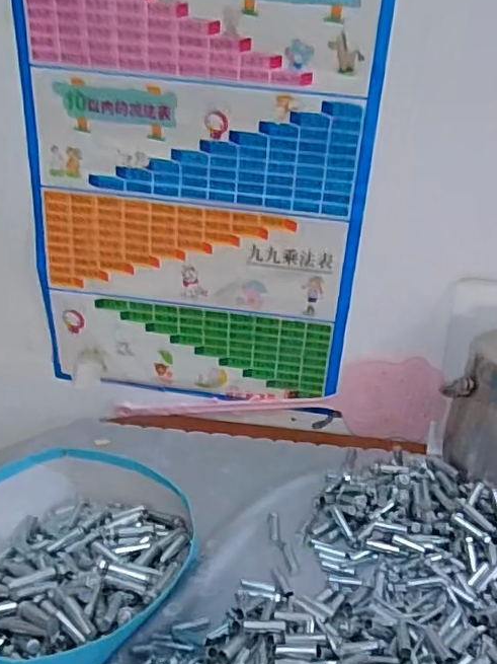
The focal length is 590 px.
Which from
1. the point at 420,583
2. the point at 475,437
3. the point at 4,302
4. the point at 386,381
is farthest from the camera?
the point at 4,302

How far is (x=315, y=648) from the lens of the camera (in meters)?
0.51

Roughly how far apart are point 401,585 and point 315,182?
523 millimetres

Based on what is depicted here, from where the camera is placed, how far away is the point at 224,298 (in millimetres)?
887

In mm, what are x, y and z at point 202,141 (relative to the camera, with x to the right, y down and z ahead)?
(-57, -240, 836)

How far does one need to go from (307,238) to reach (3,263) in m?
0.49

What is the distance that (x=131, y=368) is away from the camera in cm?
97.5

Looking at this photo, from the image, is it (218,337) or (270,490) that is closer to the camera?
(270,490)

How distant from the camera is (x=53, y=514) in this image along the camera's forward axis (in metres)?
0.70

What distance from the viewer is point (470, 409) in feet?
2.36

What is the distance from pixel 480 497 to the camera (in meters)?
0.70

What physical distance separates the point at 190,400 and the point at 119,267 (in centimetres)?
23.4

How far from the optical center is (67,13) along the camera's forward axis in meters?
0.81

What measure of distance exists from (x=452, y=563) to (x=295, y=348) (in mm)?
393

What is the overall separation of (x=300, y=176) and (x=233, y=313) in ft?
0.71

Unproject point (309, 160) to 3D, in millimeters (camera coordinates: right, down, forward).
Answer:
(82, -215, 822)

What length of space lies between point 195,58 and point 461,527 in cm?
65.7

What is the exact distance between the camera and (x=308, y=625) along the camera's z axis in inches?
20.70

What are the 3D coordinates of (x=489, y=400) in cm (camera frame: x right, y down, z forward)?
(29.1, 8.5, 69.8)

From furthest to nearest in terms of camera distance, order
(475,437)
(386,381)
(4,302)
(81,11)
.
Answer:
(4,302)
(386,381)
(81,11)
(475,437)

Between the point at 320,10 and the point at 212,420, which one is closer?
the point at 320,10

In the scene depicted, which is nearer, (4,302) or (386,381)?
(386,381)

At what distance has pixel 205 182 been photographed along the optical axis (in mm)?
856
